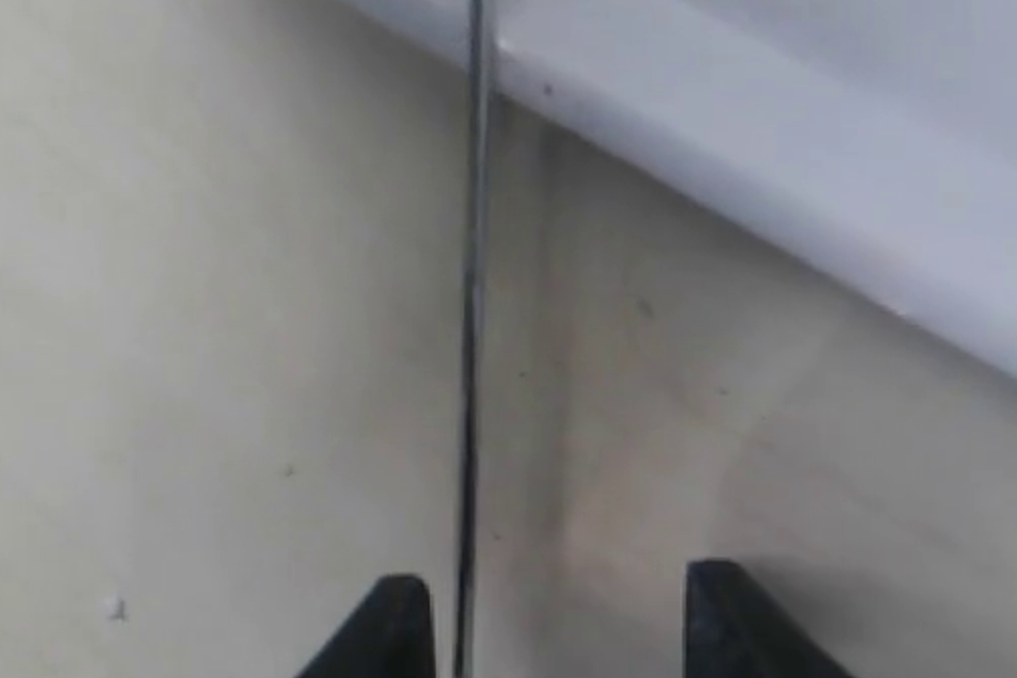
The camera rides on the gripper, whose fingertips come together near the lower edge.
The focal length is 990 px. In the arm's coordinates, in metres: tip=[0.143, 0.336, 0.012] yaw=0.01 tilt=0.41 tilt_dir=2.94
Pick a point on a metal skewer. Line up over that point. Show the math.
Metal skewer: at (481, 5)
Going straight down, the gripper lands at: (602, 599)
Gap right in the picture ≈ -0.016 m
Gap up in the picture ≈ 0.075 m
Picture right, in the arm's axes = (cos(yaw), sin(yaw)) = (cos(0.01), sin(0.01)) = (1.000, 0.010)
Picture up, in the arm's axes = (-sin(yaw), cos(yaw)) = (-0.010, 1.000)
Move = gap right · picture right + gap up · picture up = -0.016 · (1.000, 0.010) + 0.075 · (-0.010, 1.000) = (-0.017, 0.075) m
Target = tip + move = (0.143, 0.336) + (-0.017, 0.075) = (0.126, 0.411) m
Distance to move = √((-0.017)² + 0.075²) = 0.077 m
Lined up already (within 0.02 m)? 0.077 ≥ 0.02, so no
